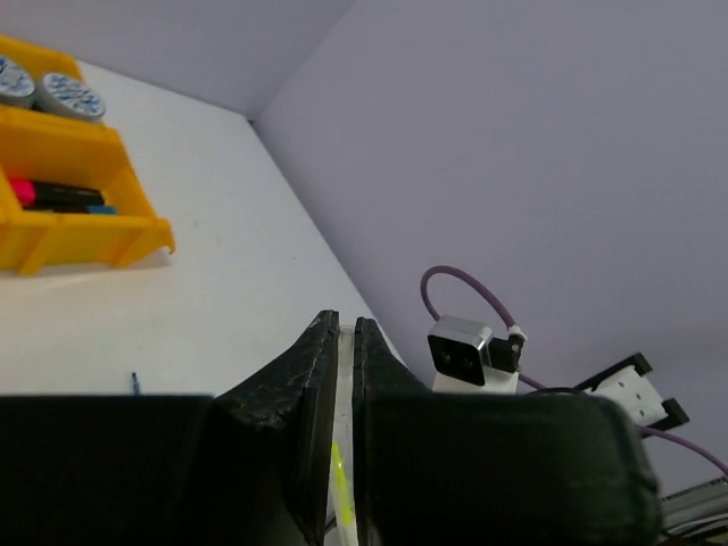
**Say the depth of the surface at x=495, y=451. In centimetres, please. Answer in JSON.**
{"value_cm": 3.2}

**Say the depth of the surface at x=208, y=142. In centimetres, please. Answer in JSON.**
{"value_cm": 75.5}

**Say the depth of the surface at x=284, y=395. In centimetres, please. Answer in JSON.**
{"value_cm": 8.2}

**Say the depth of the surface at x=23, y=474. In centimetres, please. Answer in JSON.**
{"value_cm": 3.0}

